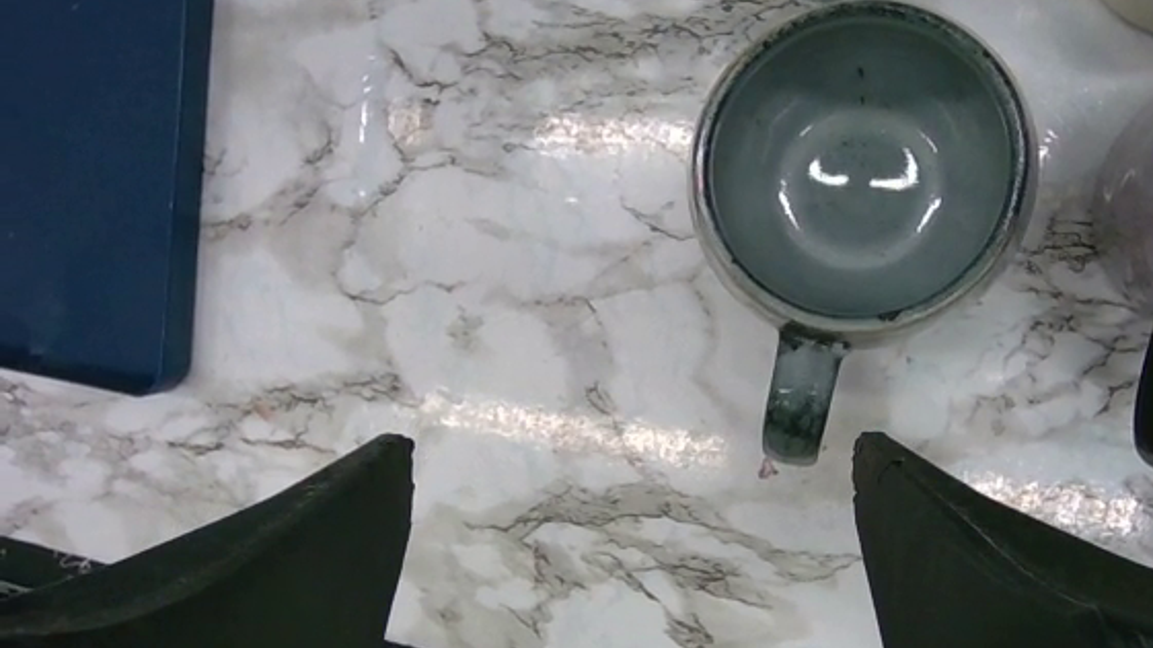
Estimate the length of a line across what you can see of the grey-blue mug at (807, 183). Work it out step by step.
Physical size ≈ 7.7 cm
Edge pixels: (712, 89), (937, 311)
Size in pixels = √((937 − 712)² + (311 − 89)²) = 316 px
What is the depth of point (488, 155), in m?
0.310
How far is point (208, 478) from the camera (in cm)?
36.2
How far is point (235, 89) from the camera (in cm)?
33.3
